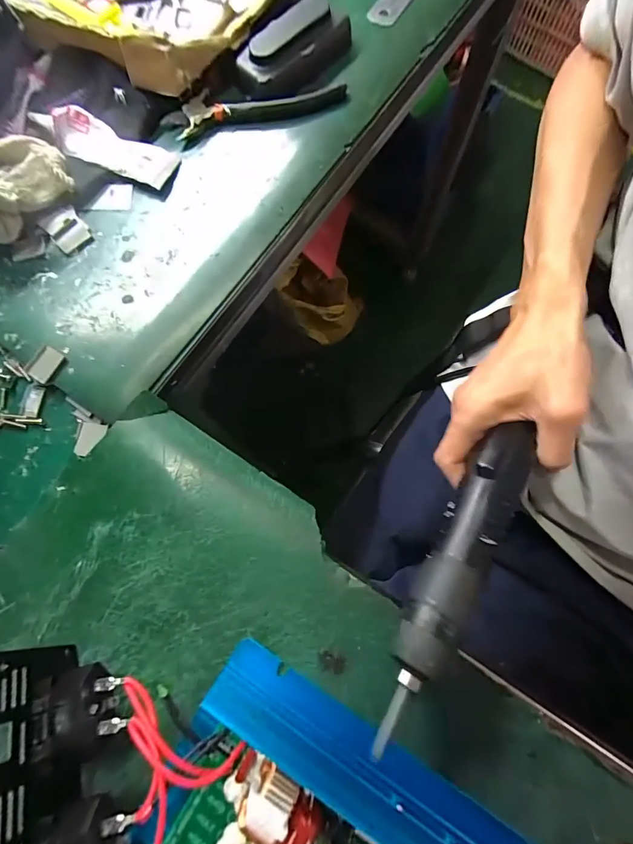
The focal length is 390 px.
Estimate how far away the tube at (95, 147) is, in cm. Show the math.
Opposite edges: (29, 113), (169, 179)
True size parallel to the image plane ≈ 12.1 cm
Size in the image = √((169 − 29)² + (179 − 113)²) = 155 px
Distance from the camera = focal length × true size ÷ size in the image = 390 × 12.1 ÷ 155 = 30.4 cm
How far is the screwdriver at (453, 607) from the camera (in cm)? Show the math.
Opposite edges: (519, 420), (371, 759)
True size parallel to the image plane ≈ 21.8 cm
Size in the image = √((519 − 371)² + (759 − 420)²) = 370 px
Distance from the camera = focal length × true size ÷ size in the image = 390 × 21.8 ÷ 370 = 23.0 cm
